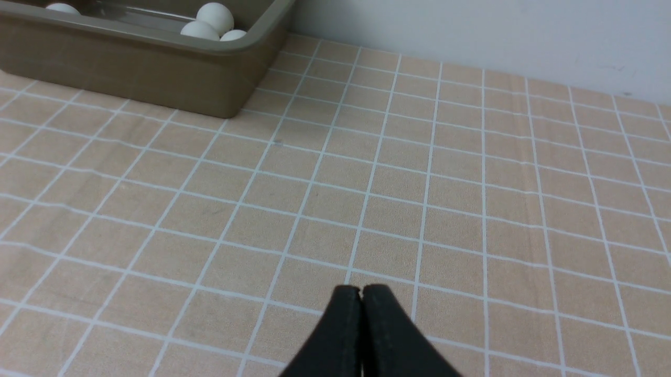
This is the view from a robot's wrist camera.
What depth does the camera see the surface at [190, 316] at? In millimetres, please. About 298 millimetres from the camera.
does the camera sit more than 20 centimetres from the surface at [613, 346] Yes
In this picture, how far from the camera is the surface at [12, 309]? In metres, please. 0.290 metres or so.
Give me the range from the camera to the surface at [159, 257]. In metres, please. It's 0.328 metres away.
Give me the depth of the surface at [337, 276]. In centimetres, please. It's 32.9 centimetres away.
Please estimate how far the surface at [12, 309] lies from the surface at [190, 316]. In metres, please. It's about 0.107 metres.
